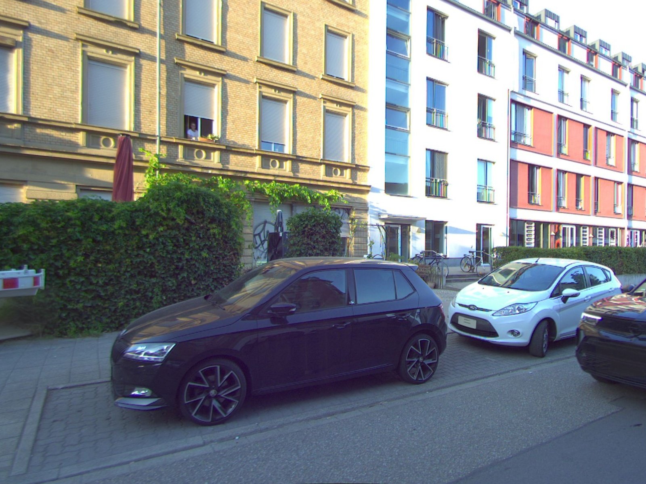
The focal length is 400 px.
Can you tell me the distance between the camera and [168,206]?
7494 mm

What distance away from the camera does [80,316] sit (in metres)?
7.04

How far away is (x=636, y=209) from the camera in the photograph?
31.8 meters

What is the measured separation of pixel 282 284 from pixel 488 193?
69.6 ft

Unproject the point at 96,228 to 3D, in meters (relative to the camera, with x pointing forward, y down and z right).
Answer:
(7.11, -0.22, -3.90)

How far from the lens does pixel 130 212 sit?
290 inches

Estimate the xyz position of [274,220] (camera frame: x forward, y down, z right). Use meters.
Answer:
(13.73, -0.70, -1.65)

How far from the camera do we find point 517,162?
23.9 m

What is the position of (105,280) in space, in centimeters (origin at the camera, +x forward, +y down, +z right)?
(719, 65, -379)

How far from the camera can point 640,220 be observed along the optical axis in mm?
32212

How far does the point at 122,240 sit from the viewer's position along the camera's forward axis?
7276 millimetres

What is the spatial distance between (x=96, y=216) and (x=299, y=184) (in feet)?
32.6

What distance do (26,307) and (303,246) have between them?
16.5 feet

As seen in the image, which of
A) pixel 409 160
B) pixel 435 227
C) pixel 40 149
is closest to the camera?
pixel 40 149

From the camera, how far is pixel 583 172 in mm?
27716

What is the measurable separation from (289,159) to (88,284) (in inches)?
420

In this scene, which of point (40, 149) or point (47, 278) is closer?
point (47, 278)

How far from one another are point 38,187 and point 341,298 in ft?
39.9

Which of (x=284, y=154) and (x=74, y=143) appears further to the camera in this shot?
(x=284, y=154)

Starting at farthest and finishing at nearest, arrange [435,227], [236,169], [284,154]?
[435,227], [284,154], [236,169]

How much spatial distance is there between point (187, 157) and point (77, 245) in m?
8.13

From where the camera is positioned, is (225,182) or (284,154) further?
(284,154)

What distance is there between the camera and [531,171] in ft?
81.8
